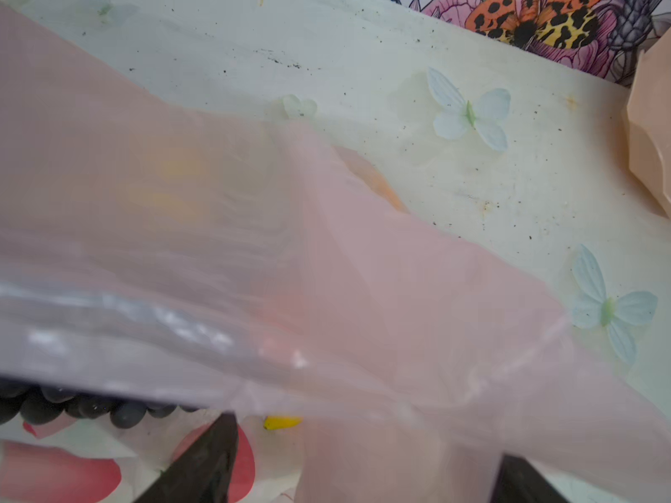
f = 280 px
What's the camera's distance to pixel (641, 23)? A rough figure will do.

About 0.32 m.

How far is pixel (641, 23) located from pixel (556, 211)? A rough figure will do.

About 0.24 m.

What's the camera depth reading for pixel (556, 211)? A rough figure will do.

About 0.30 m.

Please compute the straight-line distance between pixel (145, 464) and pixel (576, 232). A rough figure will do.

About 0.43 m.

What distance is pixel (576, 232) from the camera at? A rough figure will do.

About 0.29 m.

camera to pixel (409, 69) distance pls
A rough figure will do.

About 0.32 m.

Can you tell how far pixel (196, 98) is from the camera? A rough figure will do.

About 0.27 m.

